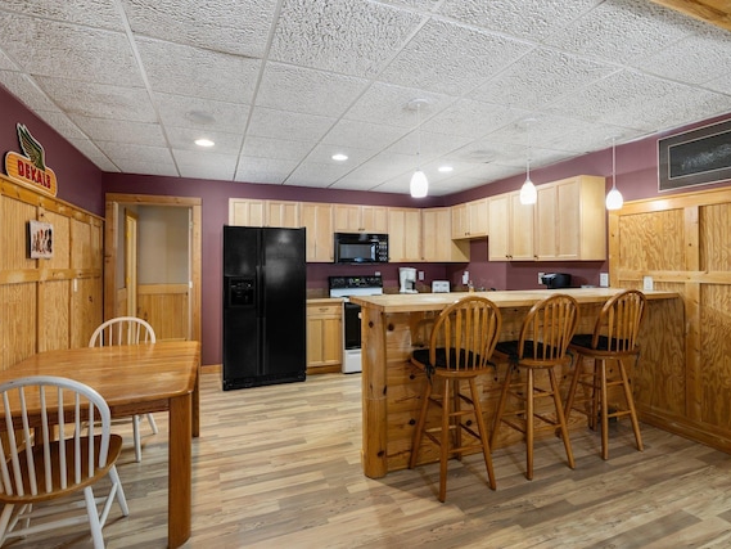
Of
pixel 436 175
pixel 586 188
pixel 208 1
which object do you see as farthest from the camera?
pixel 436 175

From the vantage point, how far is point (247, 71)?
2114mm

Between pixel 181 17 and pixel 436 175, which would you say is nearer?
pixel 181 17

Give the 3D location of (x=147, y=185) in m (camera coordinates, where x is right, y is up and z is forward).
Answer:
(-2.60, 1.06, 4.45)

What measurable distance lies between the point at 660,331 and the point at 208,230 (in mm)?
4800

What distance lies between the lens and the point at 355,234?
5.06 meters

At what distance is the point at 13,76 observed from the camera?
2.13 metres

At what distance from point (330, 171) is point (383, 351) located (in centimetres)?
256

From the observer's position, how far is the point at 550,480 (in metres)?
2.36

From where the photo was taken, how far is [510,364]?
8.40 ft

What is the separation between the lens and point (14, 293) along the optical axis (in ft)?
7.59

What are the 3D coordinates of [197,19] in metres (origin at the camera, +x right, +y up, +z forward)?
(-0.75, 1.13, 1.67)

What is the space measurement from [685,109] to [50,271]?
4.77 metres

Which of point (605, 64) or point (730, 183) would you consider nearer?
point (605, 64)

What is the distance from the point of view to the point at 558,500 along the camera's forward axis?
2160 millimetres

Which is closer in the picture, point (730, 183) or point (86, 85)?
point (86, 85)

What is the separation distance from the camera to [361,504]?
214 centimetres

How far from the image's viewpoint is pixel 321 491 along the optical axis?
225 cm

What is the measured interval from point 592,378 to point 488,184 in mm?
2808

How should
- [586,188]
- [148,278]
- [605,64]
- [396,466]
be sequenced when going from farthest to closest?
[148,278]
[586,188]
[396,466]
[605,64]

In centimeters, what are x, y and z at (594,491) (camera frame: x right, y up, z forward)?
(134, -128, 225)

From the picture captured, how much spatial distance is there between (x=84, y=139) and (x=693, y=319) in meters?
5.19

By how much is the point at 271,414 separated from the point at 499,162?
338cm
